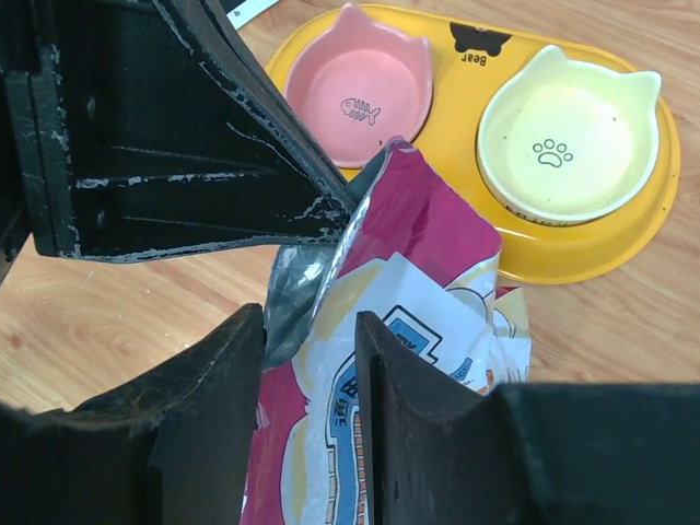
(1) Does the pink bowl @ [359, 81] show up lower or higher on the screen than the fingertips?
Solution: higher
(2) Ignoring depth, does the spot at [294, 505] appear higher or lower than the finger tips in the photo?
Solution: lower
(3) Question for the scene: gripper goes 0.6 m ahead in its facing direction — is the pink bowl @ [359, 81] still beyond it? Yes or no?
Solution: no
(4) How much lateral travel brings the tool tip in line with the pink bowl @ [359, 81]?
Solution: 34 mm right
